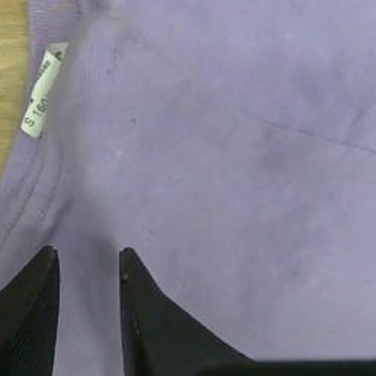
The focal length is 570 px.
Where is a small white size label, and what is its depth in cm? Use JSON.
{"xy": [44, 90], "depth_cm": 17.6}
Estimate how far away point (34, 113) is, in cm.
17.7
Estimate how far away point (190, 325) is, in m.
0.094
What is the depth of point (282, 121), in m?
0.180
